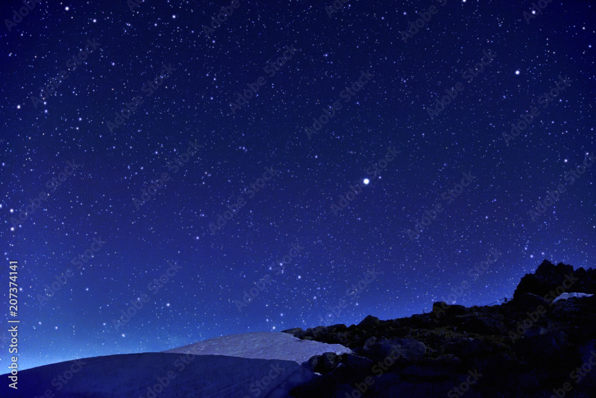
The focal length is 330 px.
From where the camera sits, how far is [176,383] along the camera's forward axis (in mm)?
7883

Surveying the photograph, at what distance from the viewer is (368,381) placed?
7.27 meters

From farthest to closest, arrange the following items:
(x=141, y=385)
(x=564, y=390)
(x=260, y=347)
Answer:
(x=260, y=347) > (x=141, y=385) > (x=564, y=390)

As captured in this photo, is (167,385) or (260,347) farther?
(260,347)

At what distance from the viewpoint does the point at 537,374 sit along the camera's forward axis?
6.45 meters

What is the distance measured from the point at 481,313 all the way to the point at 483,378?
3.16 metres

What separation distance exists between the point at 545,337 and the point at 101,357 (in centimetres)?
1032

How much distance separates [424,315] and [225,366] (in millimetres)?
5911

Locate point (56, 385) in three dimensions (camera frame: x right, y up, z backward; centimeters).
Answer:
(-554, -428, -762)

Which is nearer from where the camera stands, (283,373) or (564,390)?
(564,390)

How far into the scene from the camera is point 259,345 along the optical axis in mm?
9719

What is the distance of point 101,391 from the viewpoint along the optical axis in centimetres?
748

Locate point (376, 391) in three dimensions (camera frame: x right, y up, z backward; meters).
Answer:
(1.67, -4.06, -7.03)

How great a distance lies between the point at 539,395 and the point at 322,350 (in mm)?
4711

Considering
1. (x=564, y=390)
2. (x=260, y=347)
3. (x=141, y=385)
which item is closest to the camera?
(x=564, y=390)

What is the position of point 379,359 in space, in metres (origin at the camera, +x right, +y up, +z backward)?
(1.89, -3.70, -7.66)

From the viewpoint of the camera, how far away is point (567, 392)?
244 inches

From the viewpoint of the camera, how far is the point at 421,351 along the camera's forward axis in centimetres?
759

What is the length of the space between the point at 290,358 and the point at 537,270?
353 inches

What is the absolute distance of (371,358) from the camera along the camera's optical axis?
7836 millimetres

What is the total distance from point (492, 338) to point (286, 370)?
4886 mm

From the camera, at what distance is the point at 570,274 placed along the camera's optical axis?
34.6ft

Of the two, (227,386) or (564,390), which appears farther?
(227,386)
